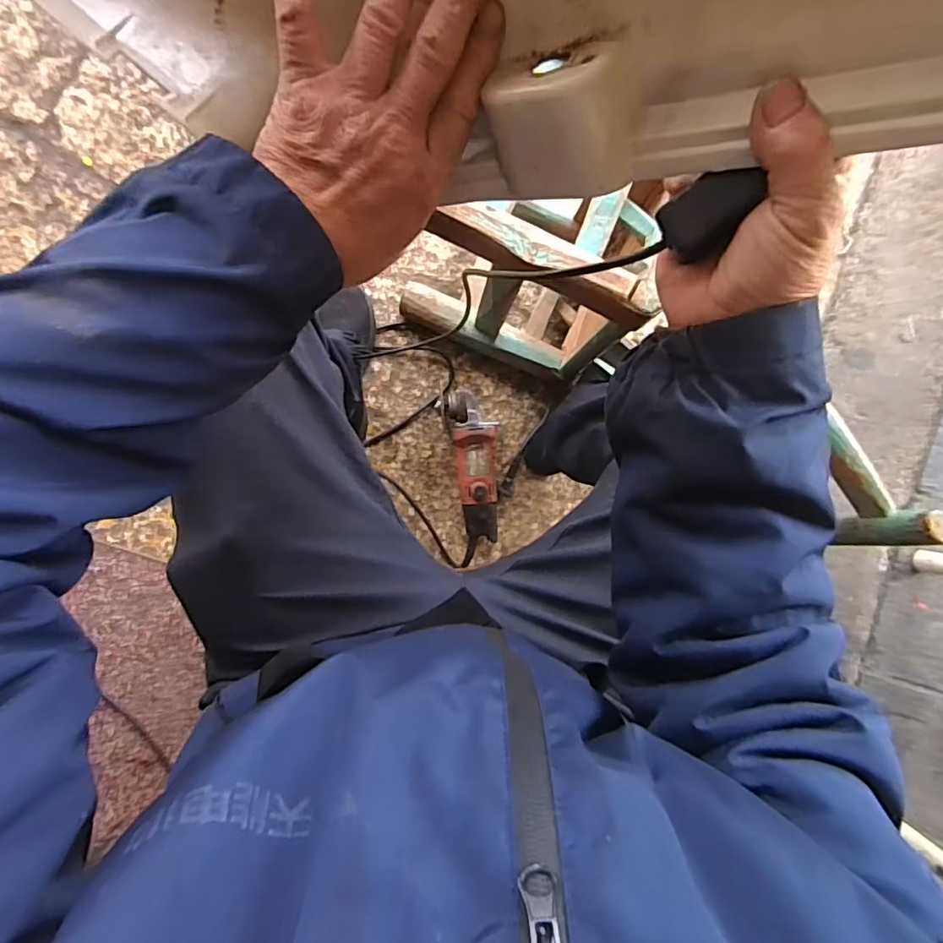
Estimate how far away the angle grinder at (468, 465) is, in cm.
90.3
